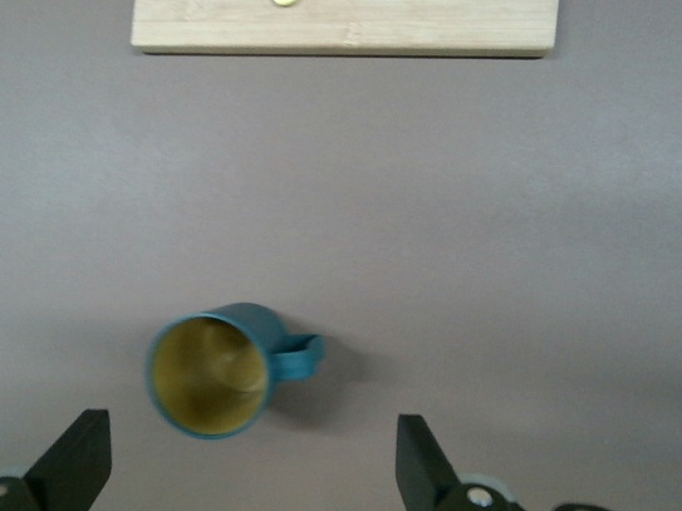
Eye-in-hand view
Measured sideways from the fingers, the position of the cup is 4.3 centimeters left.
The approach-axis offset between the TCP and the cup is 22.2 centimeters.
